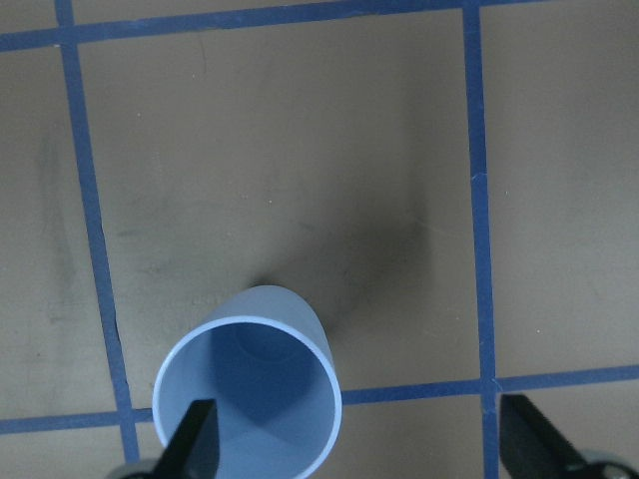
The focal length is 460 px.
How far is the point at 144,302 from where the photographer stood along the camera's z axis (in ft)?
0.96

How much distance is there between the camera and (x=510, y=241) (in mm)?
288

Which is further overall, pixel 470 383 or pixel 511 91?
pixel 470 383

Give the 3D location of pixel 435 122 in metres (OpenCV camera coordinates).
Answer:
(0.068, -0.070, 0.277)

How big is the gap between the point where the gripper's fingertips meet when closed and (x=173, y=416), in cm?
9.1

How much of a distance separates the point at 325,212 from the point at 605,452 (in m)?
0.25

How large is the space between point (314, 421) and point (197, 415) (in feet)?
0.34

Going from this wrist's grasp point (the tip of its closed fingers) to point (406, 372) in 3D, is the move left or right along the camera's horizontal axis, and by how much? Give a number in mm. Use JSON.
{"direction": "right", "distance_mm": 43}

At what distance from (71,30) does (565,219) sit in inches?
12.44

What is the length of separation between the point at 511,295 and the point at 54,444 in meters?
0.31

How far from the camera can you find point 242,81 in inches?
10.75

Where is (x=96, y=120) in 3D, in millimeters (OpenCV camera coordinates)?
(-134, -71, 275)

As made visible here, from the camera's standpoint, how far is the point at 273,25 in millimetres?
269

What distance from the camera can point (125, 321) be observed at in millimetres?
293

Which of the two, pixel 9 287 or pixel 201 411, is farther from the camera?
pixel 9 287

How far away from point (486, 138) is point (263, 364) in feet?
0.65

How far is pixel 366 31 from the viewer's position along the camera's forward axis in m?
0.27

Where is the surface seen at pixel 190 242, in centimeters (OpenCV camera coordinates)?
(-8.1, 0.2, 28.7)

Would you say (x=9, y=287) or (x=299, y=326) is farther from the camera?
(x=9, y=287)

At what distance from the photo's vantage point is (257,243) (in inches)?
11.30

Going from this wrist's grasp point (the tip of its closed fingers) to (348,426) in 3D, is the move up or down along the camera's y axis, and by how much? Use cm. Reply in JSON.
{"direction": "down", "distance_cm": 6.6}

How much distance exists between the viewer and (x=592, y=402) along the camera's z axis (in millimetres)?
304

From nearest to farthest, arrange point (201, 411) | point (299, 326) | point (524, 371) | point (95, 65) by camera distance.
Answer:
point (201, 411) → point (299, 326) → point (95, 65) → point (524, 371)

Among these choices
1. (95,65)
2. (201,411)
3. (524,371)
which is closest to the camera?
(201,411)

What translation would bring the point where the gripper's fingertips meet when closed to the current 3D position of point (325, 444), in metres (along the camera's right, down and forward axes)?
(-0.010, 0.029, 0.037)

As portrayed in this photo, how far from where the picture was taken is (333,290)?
0.958ft

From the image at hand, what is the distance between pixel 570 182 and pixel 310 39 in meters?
0.18
